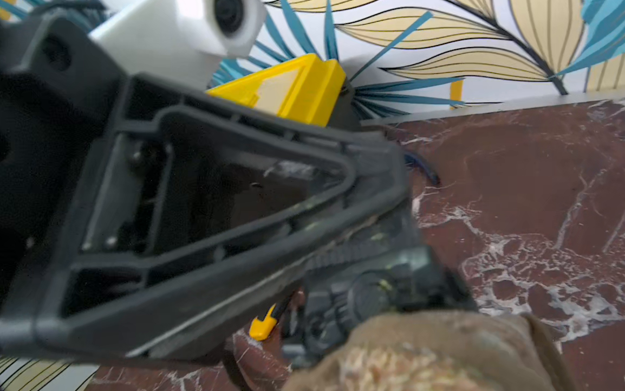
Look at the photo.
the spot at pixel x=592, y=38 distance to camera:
39.2cm.
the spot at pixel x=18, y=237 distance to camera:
9.0cm.
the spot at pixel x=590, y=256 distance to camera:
31.9cm.
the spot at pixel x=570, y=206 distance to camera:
35.5cm.
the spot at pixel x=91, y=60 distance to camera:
10.1cm.
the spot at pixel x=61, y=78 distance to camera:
9.3cm.
